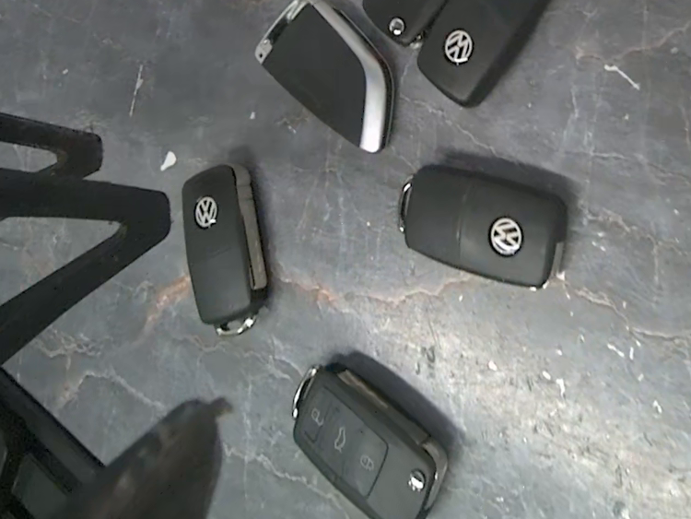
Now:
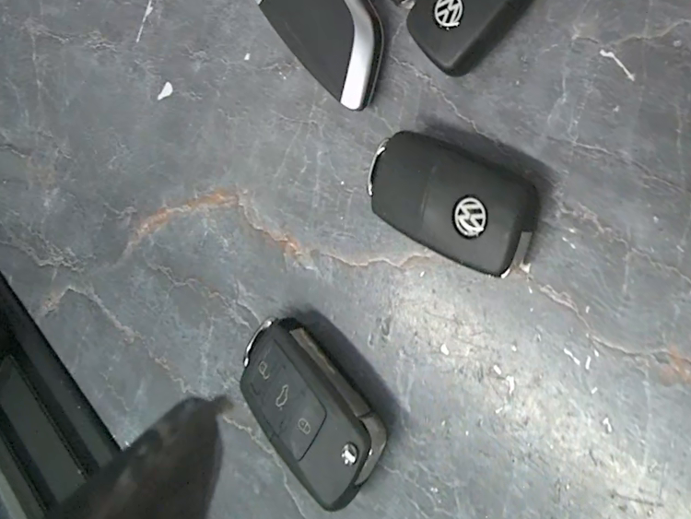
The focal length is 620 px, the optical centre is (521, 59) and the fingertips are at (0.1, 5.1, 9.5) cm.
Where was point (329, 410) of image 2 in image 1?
[390, 443]
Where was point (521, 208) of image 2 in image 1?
[553, 221]
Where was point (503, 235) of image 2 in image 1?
[539, 249]
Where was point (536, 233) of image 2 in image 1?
[567, 242]
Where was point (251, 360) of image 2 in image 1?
[300, 411]
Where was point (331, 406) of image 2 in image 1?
[391, 438]
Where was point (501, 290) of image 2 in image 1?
[540, 301]
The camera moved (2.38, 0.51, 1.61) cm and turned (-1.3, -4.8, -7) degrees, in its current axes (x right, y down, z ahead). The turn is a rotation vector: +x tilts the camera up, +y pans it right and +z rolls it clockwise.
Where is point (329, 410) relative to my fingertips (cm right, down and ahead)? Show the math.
Match in image 1: (390, 443)
Lens distortion: small
Without the rotation = (390, 443) rotated by (1.3, 4.8, 7) degrees = (401, 403)
Parallax in x = 401 − 329 = 72 px
Pixels from centre = 401 − 521 = -120 px
Depth = (focal length × move right − pixels from centre × move ahead) / parallax = (620 × 2.38 − (-120) × 1.61) / 72 = (1475.6 − (-193.2)) / 72 = 1668.8 / 72 = 23.2 cm
Right of the camera ≈ -7.2 cm
Down from the camera ≈ 12.3 cm
Offset = (right, down, depth) − fingertips = (-7.2, 12.3, 23.2) − (0.1, 5.1, 9.5) = (-7.3, 7.2, 13.7) cm
Would closing now pinch that exact spot? no
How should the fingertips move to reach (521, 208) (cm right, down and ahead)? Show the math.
Match in image 1: (553, 221)
Lens distortion: small
Without the rotation = (553, 221) rotated by (1.3, 4.8, 7) degrees = (586, 213)
Parallax in x = 586 − 521 = 65 px
Pixels from centre = 586 − 521 = 65 px
Depth = (focal length × move right − pixels from centre × move ahead) / parallax = (620 × 2.38 − 65 × 1.61) / 65 = (1475.6 − 104.65) / 65 = 1370.95 / 65 = 21.1 cm
Right of the camera ≈ 0.0 cm
Down from the camera ≈ 4.8 cm
Offset = (right, down, depth) − fingertips = (0.0, 4.8, 21.1) − (0.1, 5.1, 9.5) = (-0.1, -0.3, 11.6) cm
Would closing now pinch that exact spot? no
